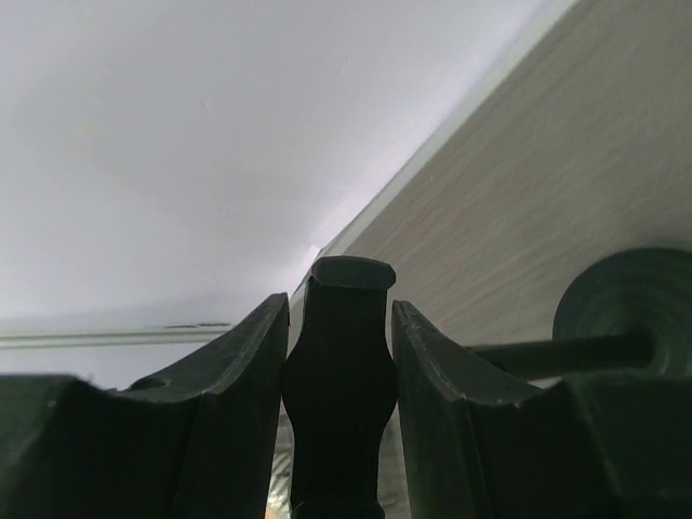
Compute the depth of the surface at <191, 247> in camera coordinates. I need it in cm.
63.5

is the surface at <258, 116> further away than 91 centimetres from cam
no

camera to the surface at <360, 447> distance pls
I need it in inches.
5.0

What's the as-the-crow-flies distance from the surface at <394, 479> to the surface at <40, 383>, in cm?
49.4

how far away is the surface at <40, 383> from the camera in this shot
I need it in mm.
34

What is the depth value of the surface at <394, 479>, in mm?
463

